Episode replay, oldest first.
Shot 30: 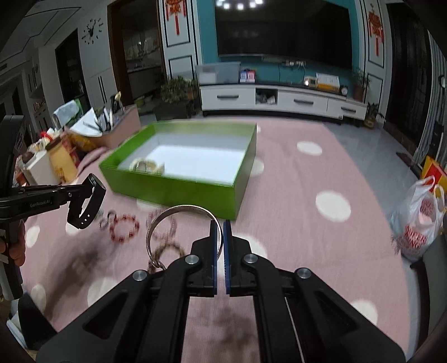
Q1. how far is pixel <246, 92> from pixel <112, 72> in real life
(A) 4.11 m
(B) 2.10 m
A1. (B) 2.10 m

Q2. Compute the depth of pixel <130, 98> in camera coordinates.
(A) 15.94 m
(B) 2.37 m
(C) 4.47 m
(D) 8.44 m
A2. (B) 2.37 m

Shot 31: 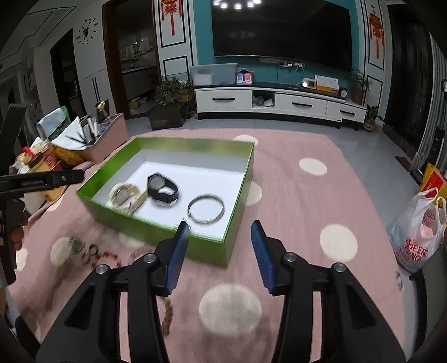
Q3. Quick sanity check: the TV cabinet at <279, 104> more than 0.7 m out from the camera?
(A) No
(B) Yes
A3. (B) Yes

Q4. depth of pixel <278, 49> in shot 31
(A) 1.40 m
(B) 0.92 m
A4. (A) 1.40 m

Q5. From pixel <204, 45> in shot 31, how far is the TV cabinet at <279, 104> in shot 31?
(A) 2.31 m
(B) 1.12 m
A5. (B) 1.12 m

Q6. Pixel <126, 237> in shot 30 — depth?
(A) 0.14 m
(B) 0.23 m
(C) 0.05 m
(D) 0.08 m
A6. (B) 0.23 m

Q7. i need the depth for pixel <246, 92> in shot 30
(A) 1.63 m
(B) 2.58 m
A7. (A) 1.63 m

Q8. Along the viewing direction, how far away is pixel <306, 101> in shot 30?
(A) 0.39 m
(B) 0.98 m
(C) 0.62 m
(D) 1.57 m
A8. (D) 1.57 m

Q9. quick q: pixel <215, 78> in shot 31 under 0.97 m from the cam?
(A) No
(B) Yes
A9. (A) No

